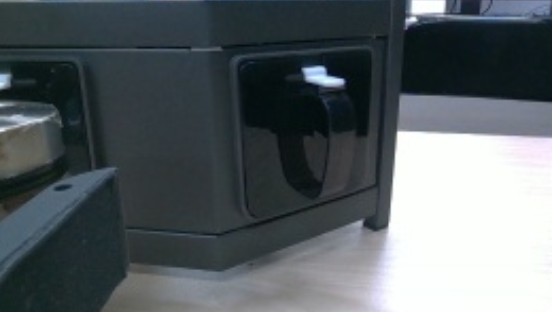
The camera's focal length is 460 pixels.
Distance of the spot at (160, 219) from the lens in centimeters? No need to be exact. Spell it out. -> twenty centimetres
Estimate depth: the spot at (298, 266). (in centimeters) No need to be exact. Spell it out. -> twenty-four centimetres
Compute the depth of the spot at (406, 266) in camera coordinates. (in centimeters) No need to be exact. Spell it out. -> twenty-four centimetres
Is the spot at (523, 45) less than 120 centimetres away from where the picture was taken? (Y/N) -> Y
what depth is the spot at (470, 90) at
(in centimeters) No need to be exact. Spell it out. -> ninety-nine centimetres
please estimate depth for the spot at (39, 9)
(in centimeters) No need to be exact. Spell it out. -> nineteen centimetres
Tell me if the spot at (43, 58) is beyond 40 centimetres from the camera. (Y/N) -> N
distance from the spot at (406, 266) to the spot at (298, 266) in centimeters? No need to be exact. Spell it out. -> six centimetres
